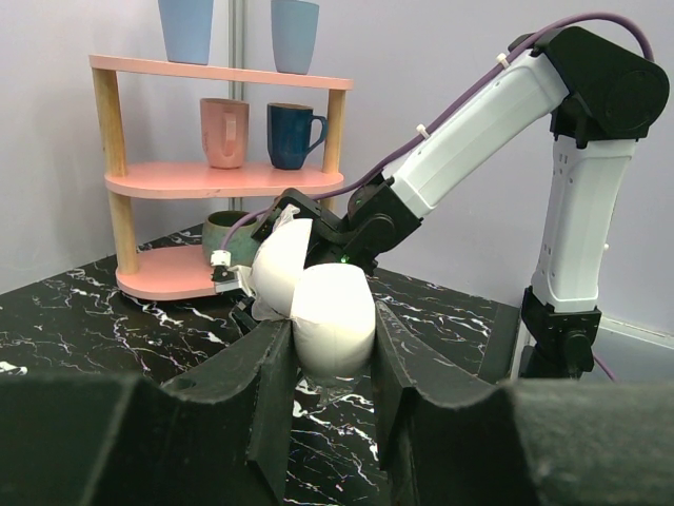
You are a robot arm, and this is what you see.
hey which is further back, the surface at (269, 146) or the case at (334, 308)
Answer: Probably the surface at (269, 146).
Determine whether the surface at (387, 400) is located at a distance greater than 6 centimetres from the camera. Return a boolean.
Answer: true
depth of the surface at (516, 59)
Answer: Estimated at 38.4 centimetres.
